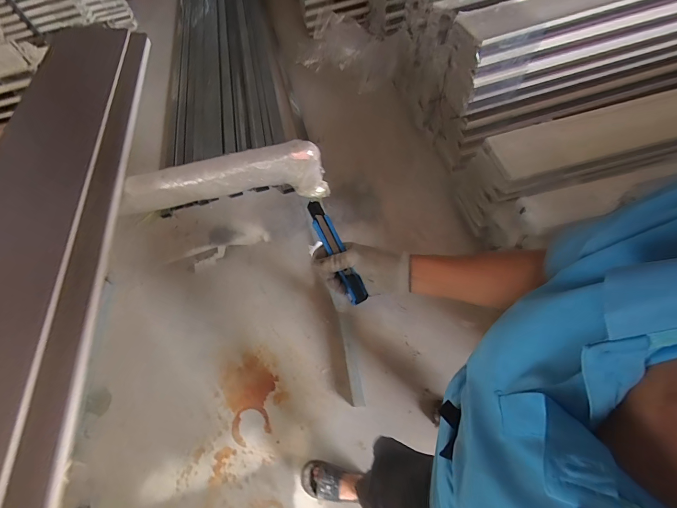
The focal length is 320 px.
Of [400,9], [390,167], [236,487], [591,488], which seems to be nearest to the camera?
[591,488]

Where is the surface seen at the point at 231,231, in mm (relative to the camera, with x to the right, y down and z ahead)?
(-588, -126, 1767)

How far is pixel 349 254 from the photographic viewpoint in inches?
17.29

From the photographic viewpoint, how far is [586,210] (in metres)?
1.08

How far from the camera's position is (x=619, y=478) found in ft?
0.51

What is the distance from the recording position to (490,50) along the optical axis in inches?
46.67

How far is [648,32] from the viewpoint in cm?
121.9

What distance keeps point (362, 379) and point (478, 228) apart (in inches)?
32.93

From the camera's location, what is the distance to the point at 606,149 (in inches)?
44.31

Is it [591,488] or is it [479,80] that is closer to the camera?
[591,488]

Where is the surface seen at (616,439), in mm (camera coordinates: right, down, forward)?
(172, 114, 198)

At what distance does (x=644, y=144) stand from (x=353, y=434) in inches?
58.33

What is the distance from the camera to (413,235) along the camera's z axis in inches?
61.73

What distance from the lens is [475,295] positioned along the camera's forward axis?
44.0 centimetres

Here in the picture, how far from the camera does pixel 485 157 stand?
1237 millimetres

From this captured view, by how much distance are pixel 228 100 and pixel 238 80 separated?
0.942 feet

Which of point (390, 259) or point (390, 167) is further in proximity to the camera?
point (390, 167)

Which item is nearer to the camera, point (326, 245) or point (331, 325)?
point (326, 245)

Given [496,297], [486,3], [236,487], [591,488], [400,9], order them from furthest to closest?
[400,9] > [486,3] > [236,487] > [496,297] > [591,488]

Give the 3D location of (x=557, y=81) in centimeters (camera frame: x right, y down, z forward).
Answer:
(92.5, -73.0, 135.5)

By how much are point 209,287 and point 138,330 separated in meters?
0.36

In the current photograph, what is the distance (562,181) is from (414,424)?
1064 mm

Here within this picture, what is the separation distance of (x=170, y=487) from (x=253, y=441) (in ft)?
1.08
